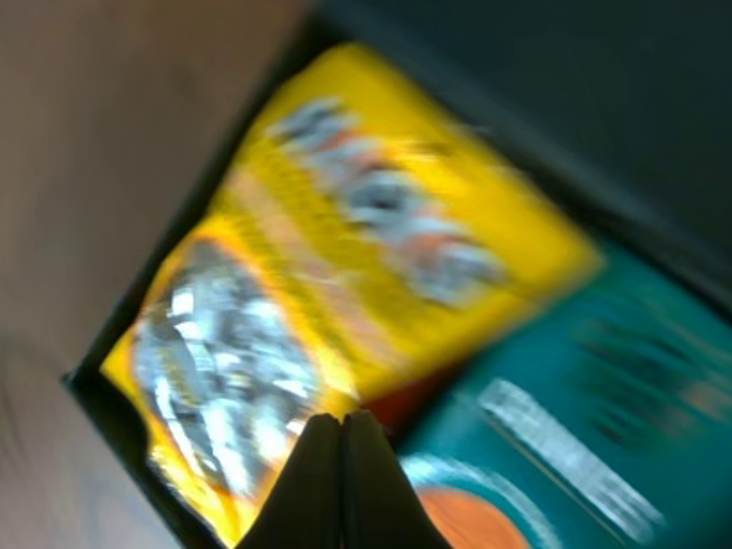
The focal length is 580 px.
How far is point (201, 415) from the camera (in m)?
0.20
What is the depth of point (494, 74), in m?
0.17
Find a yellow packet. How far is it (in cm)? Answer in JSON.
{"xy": [396, 245], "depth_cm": 17.3}
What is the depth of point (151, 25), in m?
0.33
